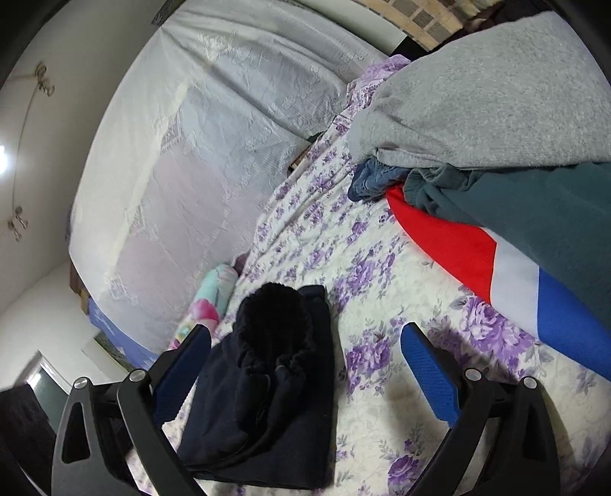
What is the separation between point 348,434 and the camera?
0.378 feet

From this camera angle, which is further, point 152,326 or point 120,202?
point 152,326

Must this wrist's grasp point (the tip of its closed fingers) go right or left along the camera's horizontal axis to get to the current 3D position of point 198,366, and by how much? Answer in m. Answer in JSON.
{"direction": "left", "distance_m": 0.050}

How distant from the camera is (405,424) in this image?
9.0 centimetres

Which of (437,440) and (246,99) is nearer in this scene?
(437,440)

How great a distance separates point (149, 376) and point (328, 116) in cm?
79.1

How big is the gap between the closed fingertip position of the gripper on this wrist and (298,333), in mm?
68

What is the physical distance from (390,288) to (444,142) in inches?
4.80

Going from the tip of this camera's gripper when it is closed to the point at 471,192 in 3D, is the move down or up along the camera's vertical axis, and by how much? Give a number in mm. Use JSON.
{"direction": "up", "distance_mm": 82}

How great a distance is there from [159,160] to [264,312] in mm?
940

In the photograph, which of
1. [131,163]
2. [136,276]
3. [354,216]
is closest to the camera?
[354,216]

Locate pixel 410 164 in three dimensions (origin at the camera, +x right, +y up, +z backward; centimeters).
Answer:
(9.2, 8.4, -18.3)

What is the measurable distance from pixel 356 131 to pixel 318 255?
209mm

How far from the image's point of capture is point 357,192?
29.4cm

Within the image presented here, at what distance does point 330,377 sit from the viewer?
0.163 meters

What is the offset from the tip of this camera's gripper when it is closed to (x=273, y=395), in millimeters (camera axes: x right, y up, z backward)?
(-24, -57, -13)

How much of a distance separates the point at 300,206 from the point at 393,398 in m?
0.589

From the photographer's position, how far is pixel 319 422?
5.11 inches

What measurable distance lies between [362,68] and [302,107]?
10.53 inches

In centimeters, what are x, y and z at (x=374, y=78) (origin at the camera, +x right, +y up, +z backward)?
(18.9, 50.4, -49.4)

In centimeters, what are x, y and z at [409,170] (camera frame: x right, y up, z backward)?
(9.9, 8.6, -20.1)

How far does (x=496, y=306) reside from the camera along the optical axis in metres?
0.085

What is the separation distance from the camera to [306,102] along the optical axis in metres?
0.641

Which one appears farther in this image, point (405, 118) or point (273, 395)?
point (405, 118)

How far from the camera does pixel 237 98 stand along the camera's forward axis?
0.635m

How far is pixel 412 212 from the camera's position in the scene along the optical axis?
7.44 inches

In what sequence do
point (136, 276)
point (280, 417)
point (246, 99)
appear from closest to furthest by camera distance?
point (280, 417) → point (246, 99) → point (136, 276)
